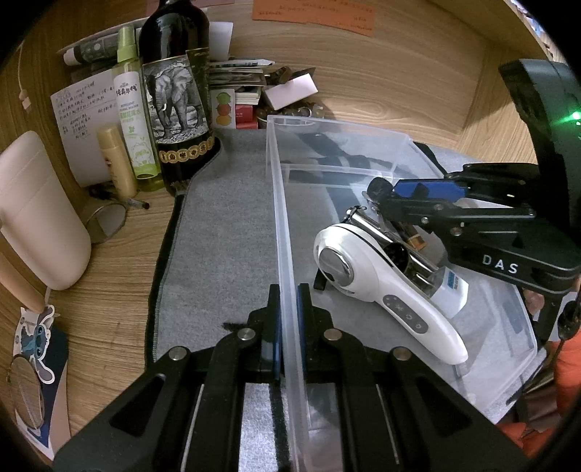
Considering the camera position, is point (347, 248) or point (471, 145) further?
point (471, 145)

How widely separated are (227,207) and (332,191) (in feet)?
0.379

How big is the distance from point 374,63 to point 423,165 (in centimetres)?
26.6

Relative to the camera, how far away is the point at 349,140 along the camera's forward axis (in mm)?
217

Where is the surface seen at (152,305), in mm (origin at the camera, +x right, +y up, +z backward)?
(-110, -56, -148)

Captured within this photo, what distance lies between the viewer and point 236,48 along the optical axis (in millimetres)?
257

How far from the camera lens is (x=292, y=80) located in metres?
0.261

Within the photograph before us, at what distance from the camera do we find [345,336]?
75 mm

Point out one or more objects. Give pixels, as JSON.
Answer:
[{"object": "clear bin", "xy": [276, 203]}]

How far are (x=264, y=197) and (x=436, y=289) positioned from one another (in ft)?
0.589

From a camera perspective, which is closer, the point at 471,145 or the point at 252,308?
the point at 252,308

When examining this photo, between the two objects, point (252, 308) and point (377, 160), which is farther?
point (377, 160)

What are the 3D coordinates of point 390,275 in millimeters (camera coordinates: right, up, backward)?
(66, -26, -134)

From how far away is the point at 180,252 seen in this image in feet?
0.582

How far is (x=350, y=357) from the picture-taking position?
6.4 cm

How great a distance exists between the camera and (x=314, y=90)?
0.274m

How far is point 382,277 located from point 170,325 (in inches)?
5.96

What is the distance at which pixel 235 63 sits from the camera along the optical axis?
0.206 metres
